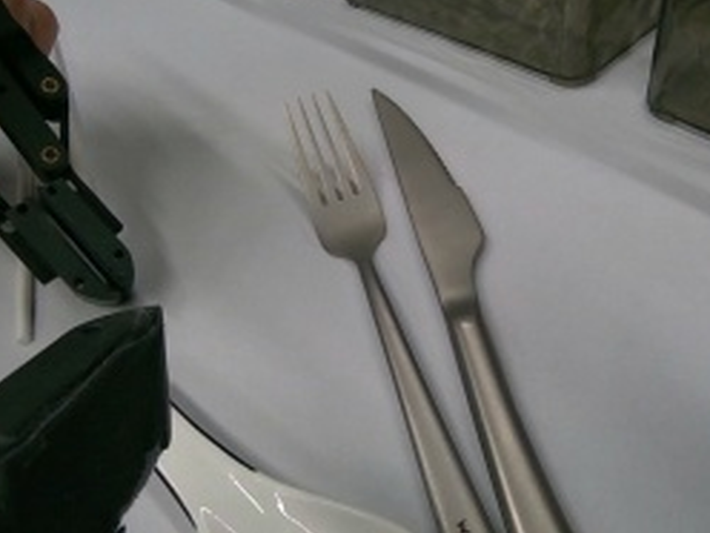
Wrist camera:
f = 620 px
Q1. What's the distance from my viewpoint to the spot at 207,1 (centimeters)? Format: JSON
A1. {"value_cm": 36.4}

Q2. If you stretched a string from the spot at 207,1 straight to the spot at 482,164, how long would it be (centimeters)? Format: JSON
A2. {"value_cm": 22.4}

Q3. Range to the spot at 118,488 (centimeters)? Format: JSON
A3. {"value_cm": 7.8}

